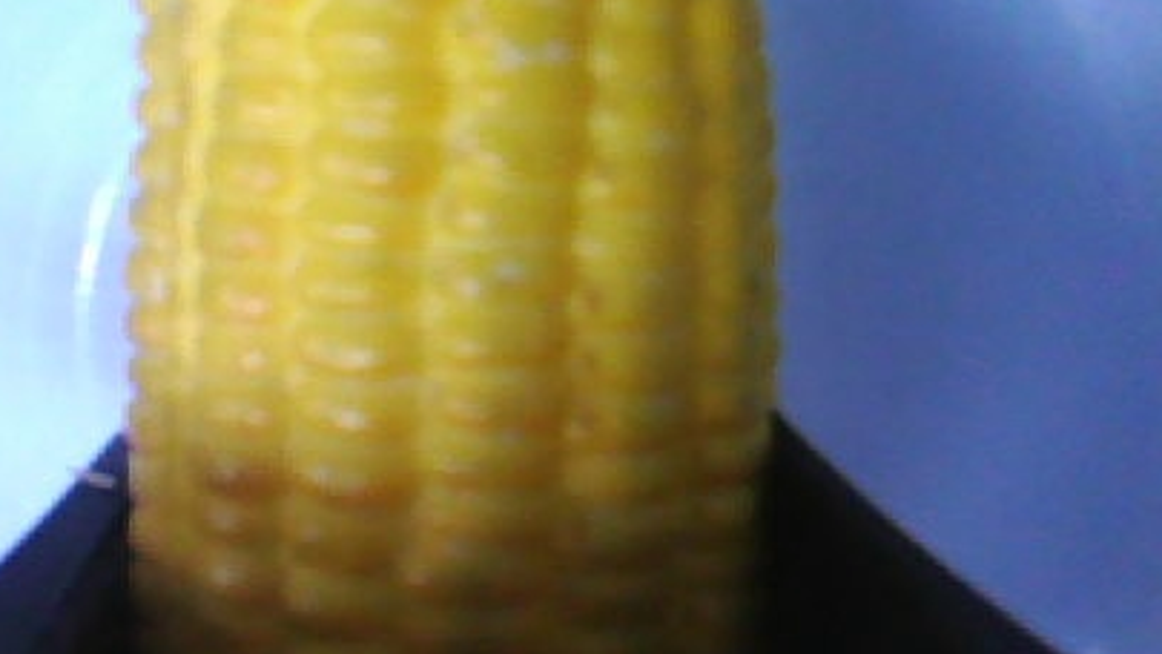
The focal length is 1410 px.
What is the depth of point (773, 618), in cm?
9.6
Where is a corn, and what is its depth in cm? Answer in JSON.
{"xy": [449, 276], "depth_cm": 8.9}
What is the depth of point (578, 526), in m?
0.090
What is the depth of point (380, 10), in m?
0.089
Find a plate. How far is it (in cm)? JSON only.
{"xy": [1068, 110], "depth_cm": 14.9}
